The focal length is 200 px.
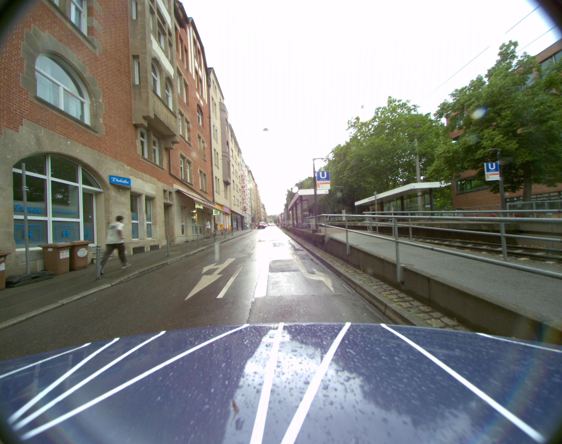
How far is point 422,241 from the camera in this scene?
1320 cm

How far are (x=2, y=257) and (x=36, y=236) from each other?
131cm

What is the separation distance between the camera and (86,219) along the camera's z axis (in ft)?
26.4

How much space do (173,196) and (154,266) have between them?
754 cm

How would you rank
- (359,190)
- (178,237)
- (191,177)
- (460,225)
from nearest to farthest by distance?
(460,225) → (178,237) → (191,177) → (359,190)

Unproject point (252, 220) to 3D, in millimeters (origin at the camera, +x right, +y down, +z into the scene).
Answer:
(-9418, -1235, 62077)

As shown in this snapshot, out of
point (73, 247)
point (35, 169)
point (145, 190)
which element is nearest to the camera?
point (73, 247)

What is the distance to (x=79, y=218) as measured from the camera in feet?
23.2

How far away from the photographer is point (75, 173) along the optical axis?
8658mm

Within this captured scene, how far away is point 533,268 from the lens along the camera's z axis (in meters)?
6.02

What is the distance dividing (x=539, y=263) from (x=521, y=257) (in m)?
1.39

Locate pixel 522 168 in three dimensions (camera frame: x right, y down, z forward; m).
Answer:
(18.04, -4.19, 14.82)

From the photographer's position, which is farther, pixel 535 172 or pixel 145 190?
pixel 535 172

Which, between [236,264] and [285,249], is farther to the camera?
[285,249]

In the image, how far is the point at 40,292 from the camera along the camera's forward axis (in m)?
4.77

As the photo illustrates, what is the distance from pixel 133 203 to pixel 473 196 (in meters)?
39.0

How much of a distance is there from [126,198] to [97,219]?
1.52m

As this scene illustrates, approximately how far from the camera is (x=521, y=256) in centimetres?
778

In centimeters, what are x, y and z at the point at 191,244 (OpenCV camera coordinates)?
(-667, 148, 1449)

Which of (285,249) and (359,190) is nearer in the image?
(285,249)

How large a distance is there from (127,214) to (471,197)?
39139 millimetres

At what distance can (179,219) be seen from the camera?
46.2 feet

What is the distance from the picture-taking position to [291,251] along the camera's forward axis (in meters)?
11.3
